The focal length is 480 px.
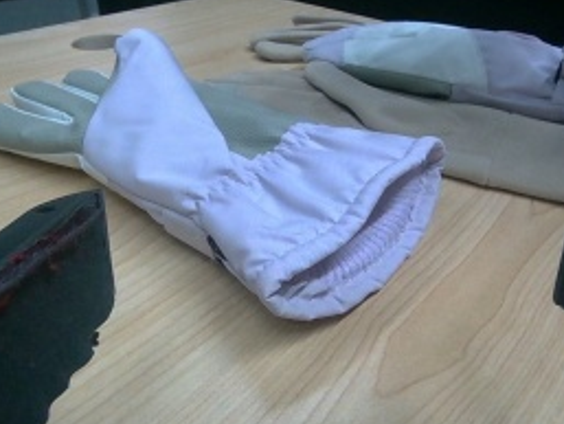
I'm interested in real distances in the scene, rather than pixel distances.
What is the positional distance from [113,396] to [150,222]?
8.6cm

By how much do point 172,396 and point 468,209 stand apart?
156mm

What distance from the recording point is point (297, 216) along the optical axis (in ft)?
0.558

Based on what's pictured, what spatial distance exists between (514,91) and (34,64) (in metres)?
0.361

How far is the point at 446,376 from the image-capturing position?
0.152m

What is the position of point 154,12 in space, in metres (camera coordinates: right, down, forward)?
(-0.142, -0.224, 0.527)

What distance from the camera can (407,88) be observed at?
30.3 centimetres

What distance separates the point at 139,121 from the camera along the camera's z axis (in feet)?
0.708

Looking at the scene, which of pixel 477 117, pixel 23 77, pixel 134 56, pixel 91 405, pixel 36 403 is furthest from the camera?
pixel 23 77

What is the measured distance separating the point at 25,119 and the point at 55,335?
0.211 m

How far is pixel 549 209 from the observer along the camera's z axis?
0.226m

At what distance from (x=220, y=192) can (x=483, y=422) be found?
114 mm

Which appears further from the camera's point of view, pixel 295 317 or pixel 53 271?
pixel 295 317

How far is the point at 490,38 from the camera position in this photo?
11.82 inches

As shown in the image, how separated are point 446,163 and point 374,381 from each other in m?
0.141

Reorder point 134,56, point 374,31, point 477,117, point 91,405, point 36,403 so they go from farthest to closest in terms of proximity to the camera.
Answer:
point 374,31
point 477,117
point 134,56
point 91,405
point 36,403

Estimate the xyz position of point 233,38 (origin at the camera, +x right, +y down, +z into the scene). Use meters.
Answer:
(-0.045, -0.164, 0.446)

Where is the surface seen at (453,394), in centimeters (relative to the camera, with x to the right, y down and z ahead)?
(5.3, 5.6, 14.7)

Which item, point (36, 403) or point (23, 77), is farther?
point (23, 77)

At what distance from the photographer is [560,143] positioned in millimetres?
275

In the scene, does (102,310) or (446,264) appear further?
(446,264)

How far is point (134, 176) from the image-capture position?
0.195 meters

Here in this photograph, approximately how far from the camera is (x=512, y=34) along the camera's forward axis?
1.001 ft
